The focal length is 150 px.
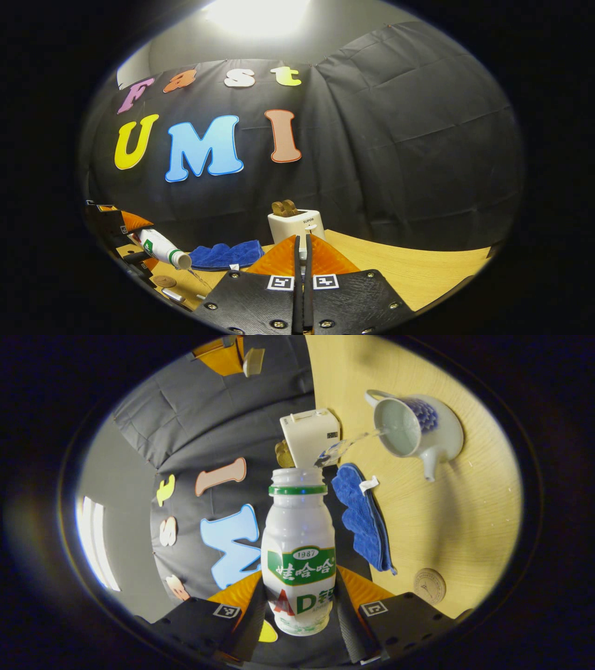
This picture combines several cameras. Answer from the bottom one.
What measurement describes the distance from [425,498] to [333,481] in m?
0.351

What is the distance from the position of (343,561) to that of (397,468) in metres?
0.396

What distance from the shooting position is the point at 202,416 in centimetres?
50.6

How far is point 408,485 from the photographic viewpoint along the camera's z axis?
0.606ft

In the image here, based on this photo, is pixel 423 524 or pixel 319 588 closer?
pixel 319 588

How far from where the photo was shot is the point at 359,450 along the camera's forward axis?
312 millimetres

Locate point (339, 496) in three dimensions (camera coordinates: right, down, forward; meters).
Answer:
(0.125, -0.030, 0.436)

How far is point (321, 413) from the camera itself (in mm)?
341

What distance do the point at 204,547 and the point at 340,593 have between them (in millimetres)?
692

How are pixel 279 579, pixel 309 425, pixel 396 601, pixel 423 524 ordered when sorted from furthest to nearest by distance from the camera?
pixel 309 425, pixel 423 524, pixel 279 579, pixel 396 601

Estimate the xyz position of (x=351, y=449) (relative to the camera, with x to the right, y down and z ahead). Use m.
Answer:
(0.145, -0.168, 0.357)

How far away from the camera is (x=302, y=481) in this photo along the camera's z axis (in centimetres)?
9.2

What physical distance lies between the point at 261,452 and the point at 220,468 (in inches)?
9.22

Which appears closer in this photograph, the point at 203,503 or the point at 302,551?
the point at 302,551

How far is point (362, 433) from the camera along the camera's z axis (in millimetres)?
267

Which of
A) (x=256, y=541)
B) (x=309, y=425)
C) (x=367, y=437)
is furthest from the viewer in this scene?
(x=256, y=541)

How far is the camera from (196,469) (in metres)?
0.707

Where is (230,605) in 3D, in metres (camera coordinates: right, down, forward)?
(-0.045, 0.075, 0.069)

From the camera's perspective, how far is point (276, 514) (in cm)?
9.4

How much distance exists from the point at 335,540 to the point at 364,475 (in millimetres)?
284

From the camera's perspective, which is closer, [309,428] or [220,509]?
[309,428]

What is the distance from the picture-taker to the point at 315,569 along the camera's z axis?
0.286 ft

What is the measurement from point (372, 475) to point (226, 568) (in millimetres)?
651
